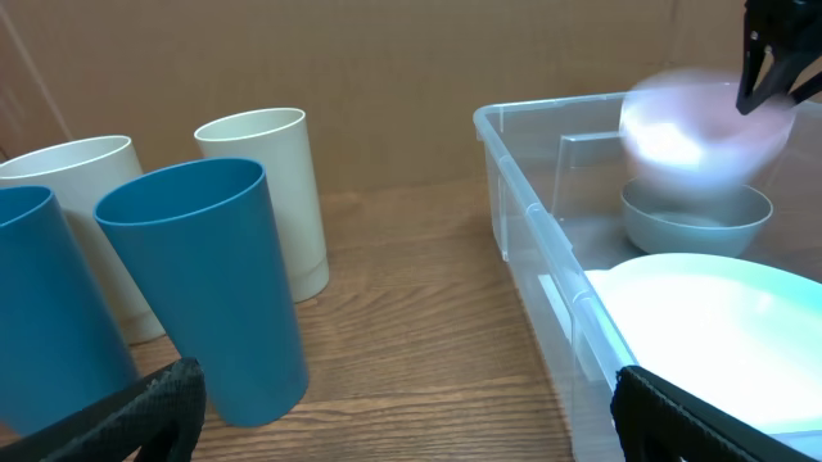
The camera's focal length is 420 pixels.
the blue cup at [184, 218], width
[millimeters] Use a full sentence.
The breadth of the blue cup at [184, 218] is about 76 millimeters.
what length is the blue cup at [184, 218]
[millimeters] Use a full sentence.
End to end, the blue cup at [184, 218] spans about 178 millimeters.
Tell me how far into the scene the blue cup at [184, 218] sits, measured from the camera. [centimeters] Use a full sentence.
Relative to the camera, the blue cup at [184, 218] sits at a depth of 19.9 centimeters.
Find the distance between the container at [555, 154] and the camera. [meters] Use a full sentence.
In camera coordinates, the container at [555, 154] has a depth of 0.444 meters.
